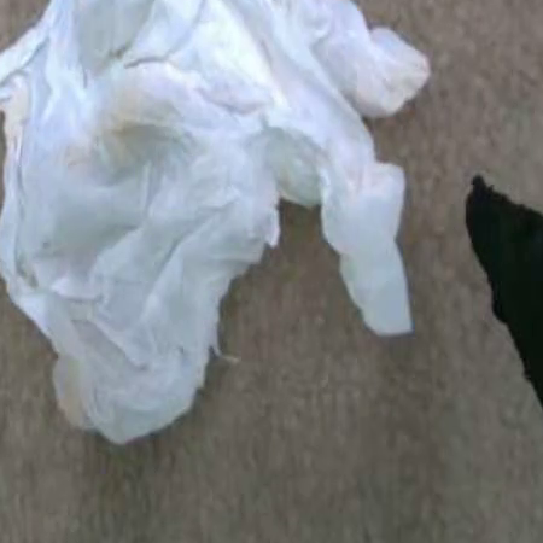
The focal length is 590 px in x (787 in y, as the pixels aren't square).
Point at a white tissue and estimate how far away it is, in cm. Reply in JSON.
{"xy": [190, 82], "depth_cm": 13.2}
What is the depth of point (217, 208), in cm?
13.0
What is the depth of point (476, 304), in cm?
13.4
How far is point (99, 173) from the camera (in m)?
0.14
